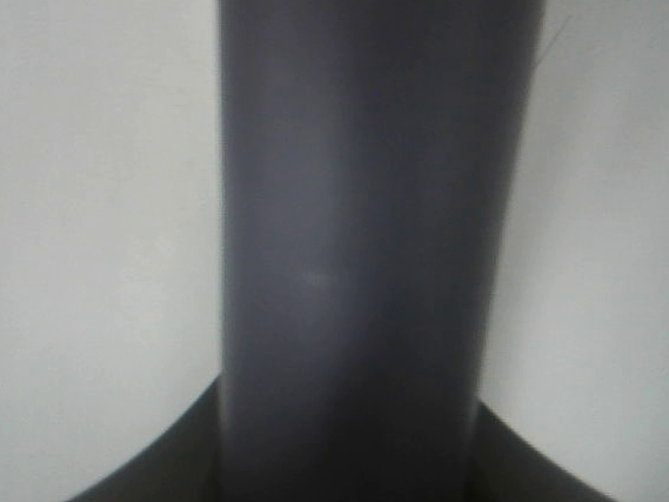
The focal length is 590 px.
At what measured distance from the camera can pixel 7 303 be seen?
0.250 metres

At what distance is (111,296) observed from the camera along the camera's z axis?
0.246 metres

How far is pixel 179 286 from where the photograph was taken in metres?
0.242

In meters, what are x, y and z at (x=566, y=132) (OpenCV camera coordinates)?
(0.083, -0.042, 0.211)

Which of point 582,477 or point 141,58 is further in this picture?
point 582,477

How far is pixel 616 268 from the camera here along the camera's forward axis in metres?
0.228

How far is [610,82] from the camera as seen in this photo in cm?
20.4

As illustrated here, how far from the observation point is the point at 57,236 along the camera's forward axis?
23.8cm

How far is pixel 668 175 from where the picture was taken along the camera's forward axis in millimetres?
214

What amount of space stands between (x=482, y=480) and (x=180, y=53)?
0.183m

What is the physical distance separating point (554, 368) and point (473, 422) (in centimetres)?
17.4

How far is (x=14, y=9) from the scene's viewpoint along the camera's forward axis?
20.7 centimetres

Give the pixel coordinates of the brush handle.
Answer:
(360, 256)

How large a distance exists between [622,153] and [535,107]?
0.036 metres

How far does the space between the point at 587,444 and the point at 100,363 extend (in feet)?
0.701

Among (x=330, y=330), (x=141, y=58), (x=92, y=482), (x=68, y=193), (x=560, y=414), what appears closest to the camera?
(x=330, y=330)

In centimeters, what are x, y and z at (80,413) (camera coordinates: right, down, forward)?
(-11.5, 7.3, 27.0)
